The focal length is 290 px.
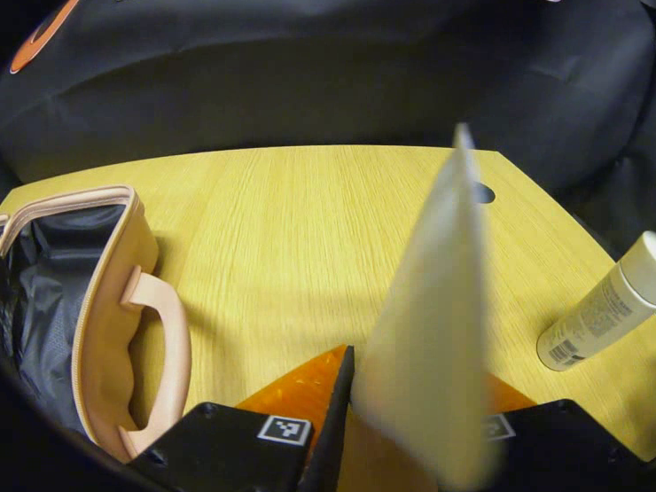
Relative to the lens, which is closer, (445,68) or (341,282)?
(341,282)

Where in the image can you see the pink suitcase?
[121, 294]

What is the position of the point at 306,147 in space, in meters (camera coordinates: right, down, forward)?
(-0.037, -0.159, 0.385)

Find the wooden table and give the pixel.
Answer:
(288,241)

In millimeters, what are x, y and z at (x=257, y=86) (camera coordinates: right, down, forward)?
(-103, -222, 297)

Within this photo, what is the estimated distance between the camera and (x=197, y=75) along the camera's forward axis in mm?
270

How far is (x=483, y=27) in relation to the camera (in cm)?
22.6

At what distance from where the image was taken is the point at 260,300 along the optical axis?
209 millimetres

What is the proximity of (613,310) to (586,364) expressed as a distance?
10.2 cm

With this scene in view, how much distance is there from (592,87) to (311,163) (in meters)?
0.53

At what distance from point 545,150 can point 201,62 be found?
1.923ft

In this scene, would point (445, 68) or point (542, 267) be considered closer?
point (542, 267)

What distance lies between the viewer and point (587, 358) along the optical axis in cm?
12.2

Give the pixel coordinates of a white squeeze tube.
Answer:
(435, 321)

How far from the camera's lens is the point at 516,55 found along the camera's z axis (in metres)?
0.25

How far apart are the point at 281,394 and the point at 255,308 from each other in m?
0.11

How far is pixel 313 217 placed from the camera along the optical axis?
27.6cm

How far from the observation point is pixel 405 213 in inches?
10.98

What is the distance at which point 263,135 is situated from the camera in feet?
1.17

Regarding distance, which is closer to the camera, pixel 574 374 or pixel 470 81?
pixel 574 374

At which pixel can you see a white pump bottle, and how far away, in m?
(626, 294), 0.086 m
